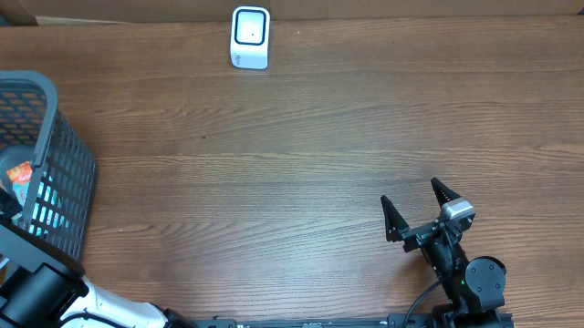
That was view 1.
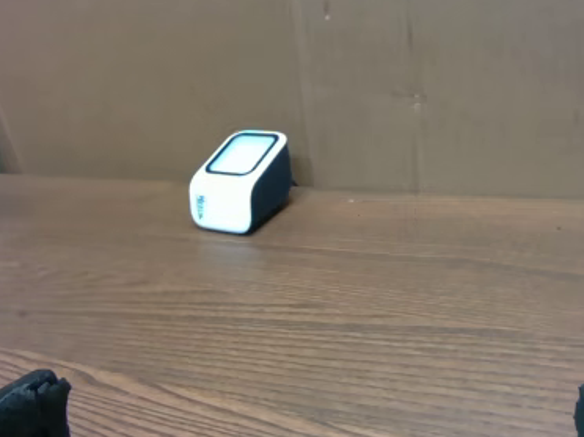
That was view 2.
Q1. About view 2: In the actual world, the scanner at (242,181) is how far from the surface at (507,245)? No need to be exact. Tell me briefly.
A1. Close to 0.29 m.

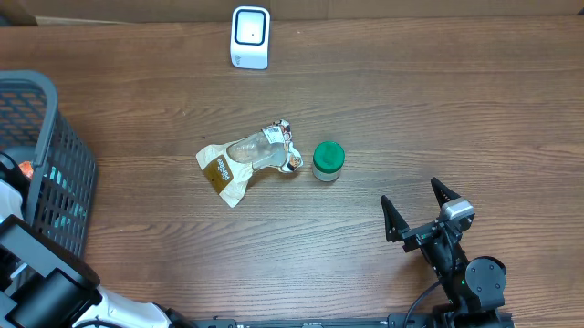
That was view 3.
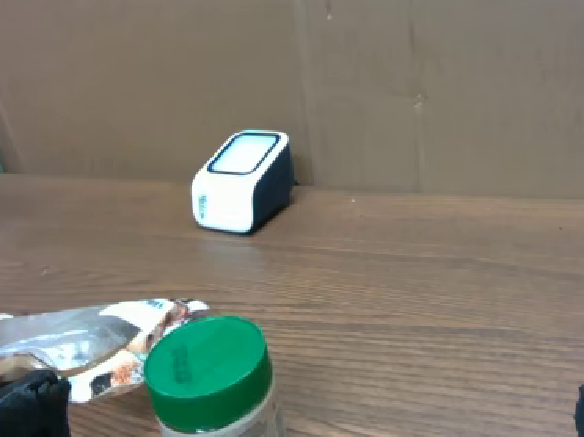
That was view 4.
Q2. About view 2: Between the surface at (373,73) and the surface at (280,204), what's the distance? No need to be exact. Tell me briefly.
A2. roughly 0.20 m

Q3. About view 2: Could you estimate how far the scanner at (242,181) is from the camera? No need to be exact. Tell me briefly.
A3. Roughly 0.59 m from the viewpoint.

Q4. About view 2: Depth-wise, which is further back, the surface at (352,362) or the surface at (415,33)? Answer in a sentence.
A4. It's the surface at (415,33).

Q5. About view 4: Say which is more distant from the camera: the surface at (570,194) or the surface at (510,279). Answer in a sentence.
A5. The farther one is the surface at (570,194).

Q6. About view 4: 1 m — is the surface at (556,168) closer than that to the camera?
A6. yes

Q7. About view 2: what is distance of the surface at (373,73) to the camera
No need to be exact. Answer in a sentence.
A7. The camera is 0.60 m from the surface at (373,73).

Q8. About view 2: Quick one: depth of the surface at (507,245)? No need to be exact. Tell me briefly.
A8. 0.49 m or so.

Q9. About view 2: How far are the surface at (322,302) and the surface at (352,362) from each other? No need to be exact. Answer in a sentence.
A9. I get 0.08 m.

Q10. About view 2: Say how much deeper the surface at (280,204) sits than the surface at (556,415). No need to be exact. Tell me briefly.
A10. Something like 0.35 m.

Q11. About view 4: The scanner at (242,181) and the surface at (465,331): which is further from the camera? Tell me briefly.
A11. The scanner at (242,181), by depth.

